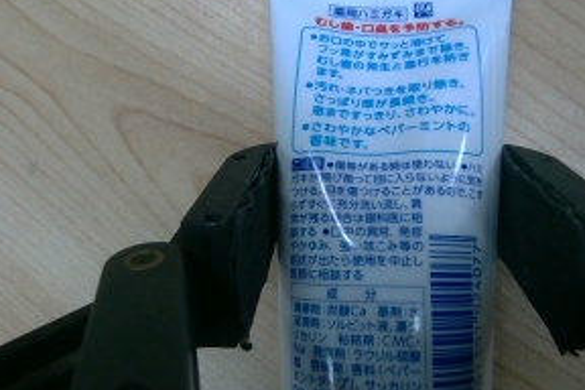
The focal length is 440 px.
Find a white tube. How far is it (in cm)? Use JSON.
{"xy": [386, 171], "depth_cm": 9.0}
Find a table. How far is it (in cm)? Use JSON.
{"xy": [72, 57], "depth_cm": 11.7}
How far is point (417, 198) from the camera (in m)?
0.088
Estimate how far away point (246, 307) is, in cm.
7.2
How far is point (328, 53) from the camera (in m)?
0.103
